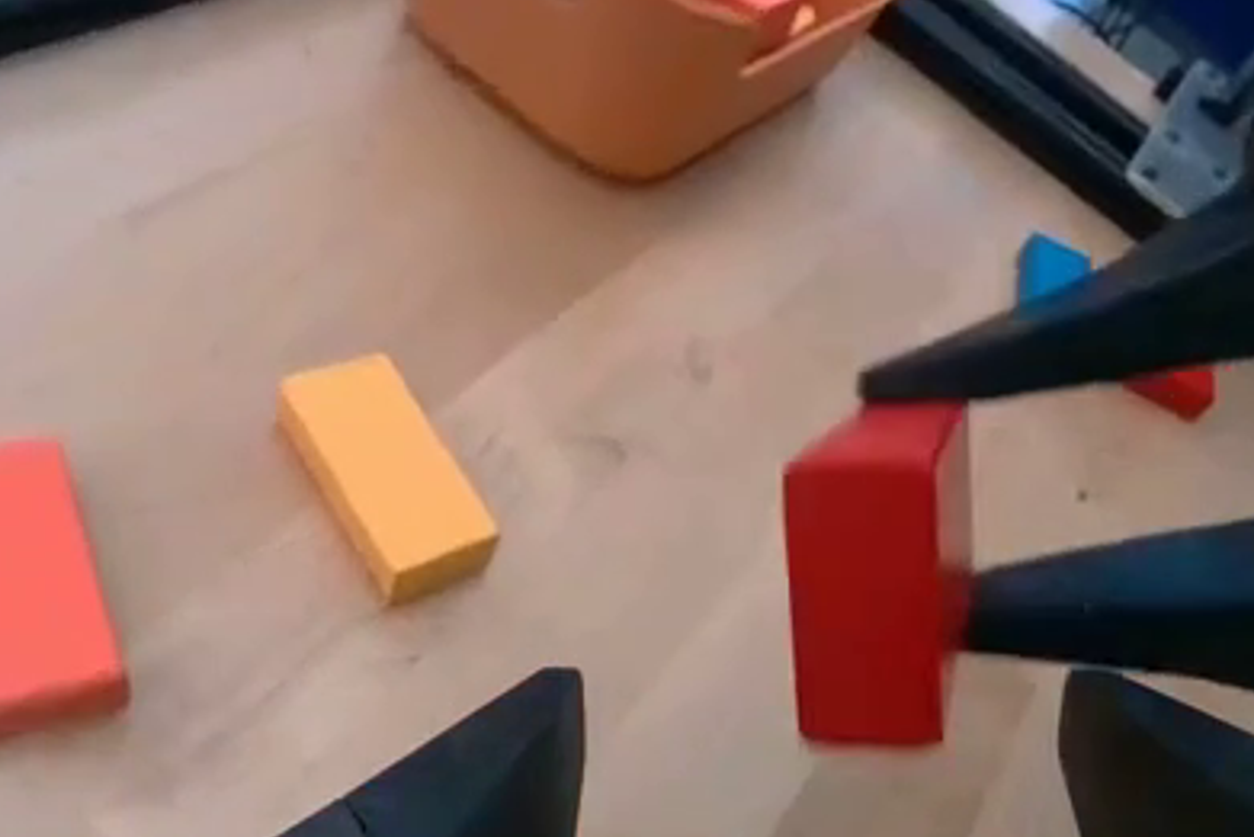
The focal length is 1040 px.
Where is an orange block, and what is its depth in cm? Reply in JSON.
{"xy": [383, 473], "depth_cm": 25.4}
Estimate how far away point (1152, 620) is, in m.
0.141
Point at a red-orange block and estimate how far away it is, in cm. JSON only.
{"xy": [8, 582], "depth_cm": 20.5}
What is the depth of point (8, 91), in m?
0.284
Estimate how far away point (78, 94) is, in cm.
29.3
